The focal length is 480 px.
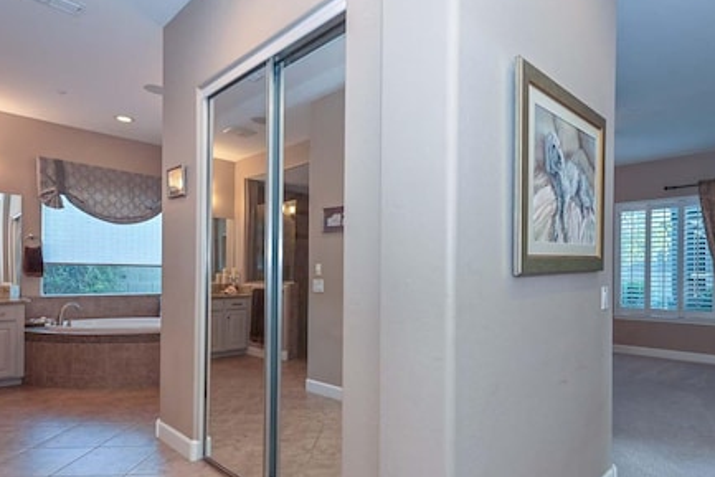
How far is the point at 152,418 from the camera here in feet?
12.6

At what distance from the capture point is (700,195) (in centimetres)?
565

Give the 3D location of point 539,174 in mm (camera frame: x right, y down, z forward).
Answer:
(653, -227, 1685)

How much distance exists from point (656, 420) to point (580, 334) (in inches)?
85.2

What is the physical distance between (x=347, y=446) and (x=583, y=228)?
1324 millimetres

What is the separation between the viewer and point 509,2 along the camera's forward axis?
163 cm

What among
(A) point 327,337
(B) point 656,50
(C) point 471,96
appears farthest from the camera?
(B) point 656,50

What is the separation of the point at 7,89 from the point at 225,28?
127 inches

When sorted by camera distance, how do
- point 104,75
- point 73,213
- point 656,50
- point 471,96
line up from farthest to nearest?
point 73,213 → point 104,75 → point 656,50 → point 471,96

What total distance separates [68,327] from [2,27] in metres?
2.96

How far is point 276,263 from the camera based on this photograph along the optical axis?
99.3 inches

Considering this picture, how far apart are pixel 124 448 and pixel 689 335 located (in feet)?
20.9

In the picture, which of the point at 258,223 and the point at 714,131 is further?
the point at 714,131

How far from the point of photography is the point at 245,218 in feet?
9.31

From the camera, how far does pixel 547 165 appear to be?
173cm

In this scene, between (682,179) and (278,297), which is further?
(682,179)

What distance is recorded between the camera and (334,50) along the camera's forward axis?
2.27 m

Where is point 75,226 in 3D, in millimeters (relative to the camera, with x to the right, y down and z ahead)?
(-3220, -106, 5919)

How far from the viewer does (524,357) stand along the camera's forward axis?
5.37ft

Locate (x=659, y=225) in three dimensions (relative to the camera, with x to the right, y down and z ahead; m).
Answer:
(4.07, -0.18, 6.14)

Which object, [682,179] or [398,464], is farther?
[682,179]

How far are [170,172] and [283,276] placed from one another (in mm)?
1354

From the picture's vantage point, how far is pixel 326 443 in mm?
2245
